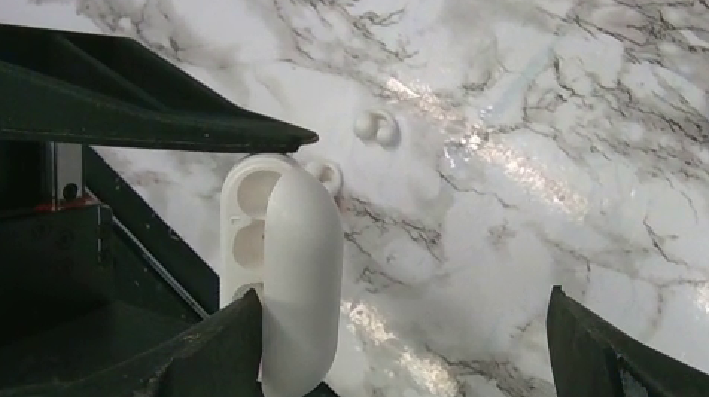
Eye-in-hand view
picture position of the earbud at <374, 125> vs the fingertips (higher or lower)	higher
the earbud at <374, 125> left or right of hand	left
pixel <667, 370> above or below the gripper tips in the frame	below
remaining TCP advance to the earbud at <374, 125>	21.7 cm
